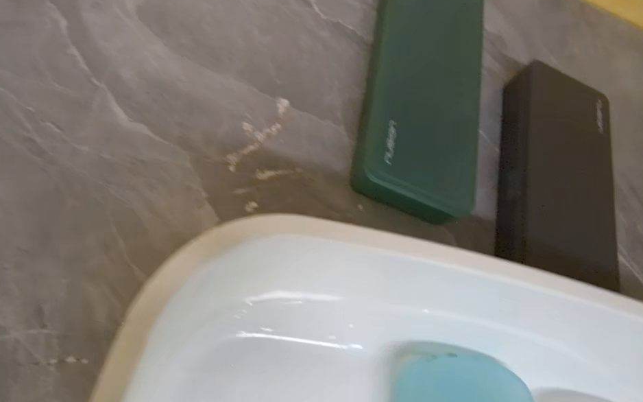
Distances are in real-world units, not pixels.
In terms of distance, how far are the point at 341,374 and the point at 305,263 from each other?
8.5 centimetres

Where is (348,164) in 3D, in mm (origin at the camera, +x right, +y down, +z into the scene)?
(14, -20, 290)

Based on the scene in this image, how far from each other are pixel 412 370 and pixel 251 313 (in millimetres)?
89

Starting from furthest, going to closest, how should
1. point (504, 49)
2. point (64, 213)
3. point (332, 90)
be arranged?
point (504, 49), point (332, 90), point (64, 213)

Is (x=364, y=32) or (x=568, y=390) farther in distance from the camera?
(x=364, y=32)

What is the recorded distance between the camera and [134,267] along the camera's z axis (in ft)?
0.69

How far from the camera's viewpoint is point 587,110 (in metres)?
0.36

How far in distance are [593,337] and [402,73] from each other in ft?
0.55

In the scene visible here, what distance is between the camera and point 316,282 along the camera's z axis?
0.19m

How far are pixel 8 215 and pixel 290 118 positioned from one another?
0.16 meters

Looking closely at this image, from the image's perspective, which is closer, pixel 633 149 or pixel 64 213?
pixel 64 213

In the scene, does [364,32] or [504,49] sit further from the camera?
[504,49]

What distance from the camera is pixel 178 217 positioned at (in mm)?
230

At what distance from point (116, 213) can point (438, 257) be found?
14.9 centimetres

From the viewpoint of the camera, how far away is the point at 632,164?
407mm

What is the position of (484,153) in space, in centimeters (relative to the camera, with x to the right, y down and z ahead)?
(10.9, -2.9, 34.6)

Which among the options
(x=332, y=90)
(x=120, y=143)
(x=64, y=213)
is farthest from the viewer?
(x=332, y=90)

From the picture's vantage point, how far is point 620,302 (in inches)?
8.57

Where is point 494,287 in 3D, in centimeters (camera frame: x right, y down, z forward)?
(6.7, 3.3, 19.8)

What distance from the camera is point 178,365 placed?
200 mm

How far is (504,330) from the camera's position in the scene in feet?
0.76

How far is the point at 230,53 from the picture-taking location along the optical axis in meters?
0.28

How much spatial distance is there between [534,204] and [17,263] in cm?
29.2
